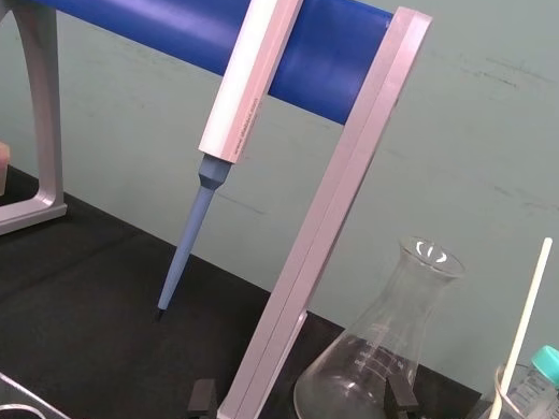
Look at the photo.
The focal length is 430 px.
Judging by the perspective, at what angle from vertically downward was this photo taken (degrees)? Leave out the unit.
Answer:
70
